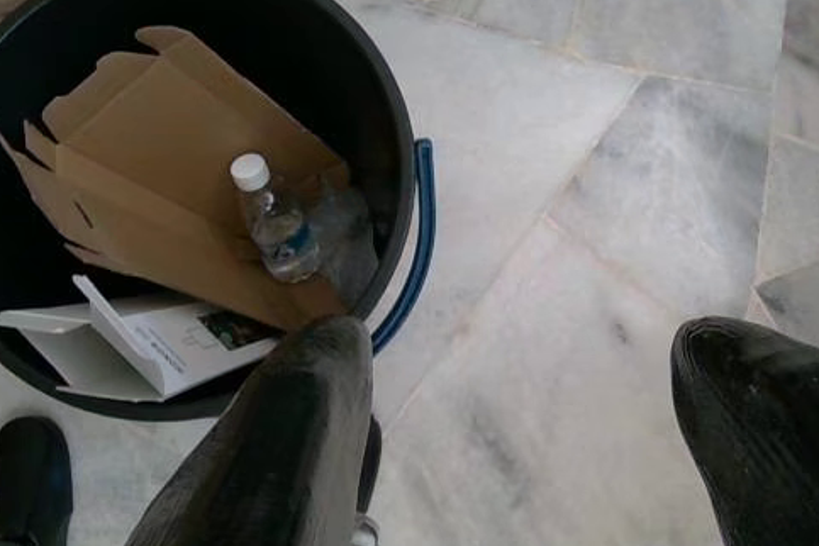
What's the plastic bottle near (x=273, y=216)'s width? No need to be exact.
2 inches
how long the plastic bottle near (x=273, y=216) in real life
No need to be exact.
5 inches
Tell me the distance from the camera to the plastic bottle near (x=273, y=216). No need to be exact.
23 inches
